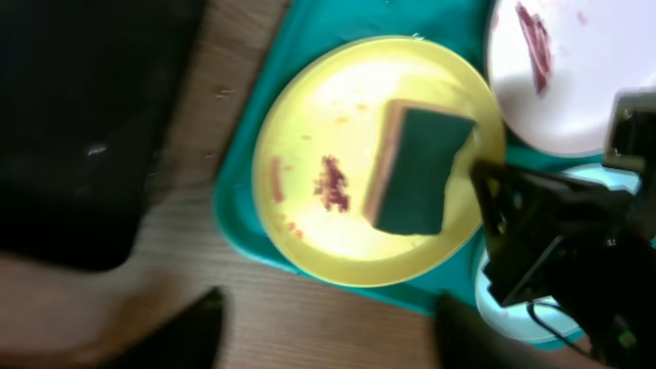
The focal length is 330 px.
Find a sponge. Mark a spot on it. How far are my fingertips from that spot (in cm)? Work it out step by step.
Where the fingertips would meet: pixel (325, 303), depth ≈ 9.5 cm
Sponge: pixel (426, 129), depth ≈ 22.0 cm
Forward = object depth - fingertip depth = 22.0 - 9.5 = 12.5 cm
Right of the fingertips ≈ 6.5 cm
Down from the fingertips ≈ -7.1 cm
Distance = √(forward² + right² + down²) = √(12.5² + 6.5² + (-7.1)²) = 15.8 cm
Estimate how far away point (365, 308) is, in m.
0.31
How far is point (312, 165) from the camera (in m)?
0.24
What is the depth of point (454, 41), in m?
0.23
